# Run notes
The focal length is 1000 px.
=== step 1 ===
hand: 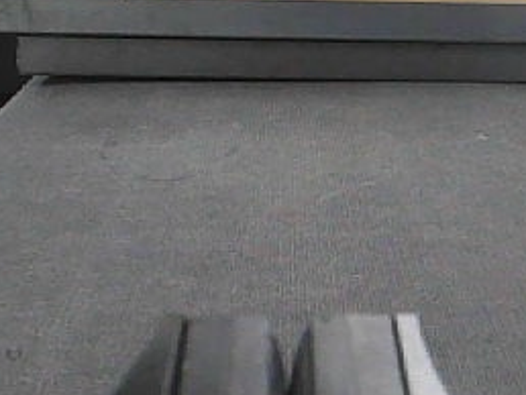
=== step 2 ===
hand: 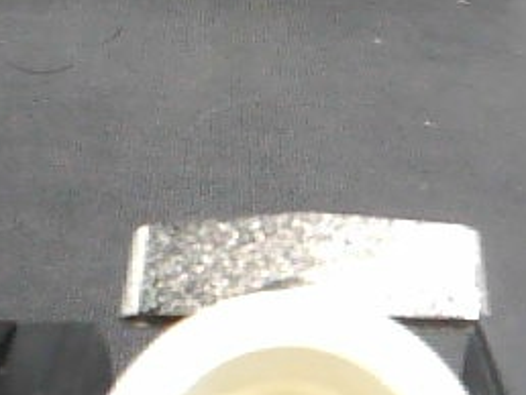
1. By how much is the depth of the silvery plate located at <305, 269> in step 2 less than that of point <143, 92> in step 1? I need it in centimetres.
76.3
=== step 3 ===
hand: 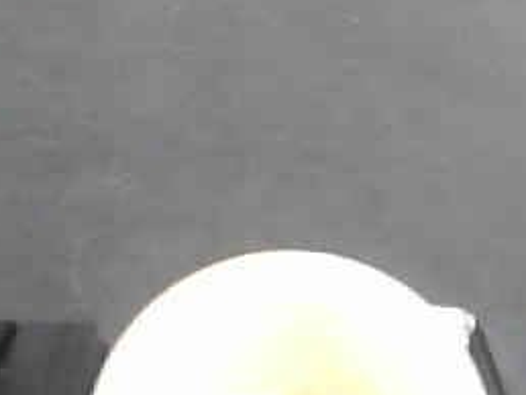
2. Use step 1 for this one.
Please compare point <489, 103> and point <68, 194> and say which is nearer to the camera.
point <68, 194>
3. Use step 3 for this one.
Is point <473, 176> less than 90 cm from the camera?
Yep.
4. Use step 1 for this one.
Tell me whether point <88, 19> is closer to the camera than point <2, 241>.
Nope.
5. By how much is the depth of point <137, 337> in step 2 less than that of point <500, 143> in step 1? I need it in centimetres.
27.9
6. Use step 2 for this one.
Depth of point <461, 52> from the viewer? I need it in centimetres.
79.1
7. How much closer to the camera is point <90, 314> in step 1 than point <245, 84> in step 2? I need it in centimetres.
18.2
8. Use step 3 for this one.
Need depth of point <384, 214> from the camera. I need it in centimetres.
60.1
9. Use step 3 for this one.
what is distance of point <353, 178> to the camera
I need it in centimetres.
63.1
